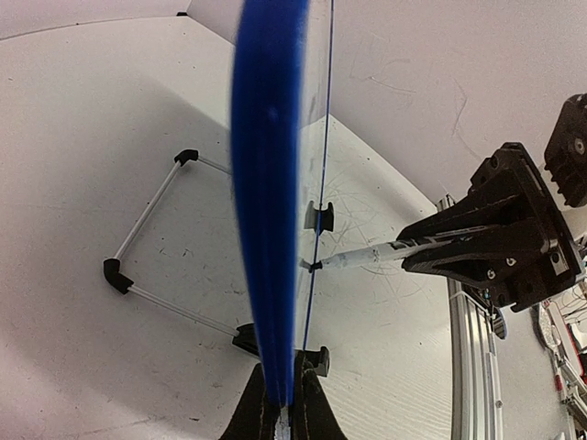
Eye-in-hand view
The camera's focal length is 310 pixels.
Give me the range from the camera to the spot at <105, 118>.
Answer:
26.8 cm
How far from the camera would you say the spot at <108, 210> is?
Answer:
21.4 cm
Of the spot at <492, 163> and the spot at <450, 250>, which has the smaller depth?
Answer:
the spot at <450, 250>
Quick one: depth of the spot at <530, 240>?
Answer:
12.8 cm
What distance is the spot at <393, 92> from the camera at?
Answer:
57.6 cm
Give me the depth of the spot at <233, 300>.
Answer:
22.9 cm
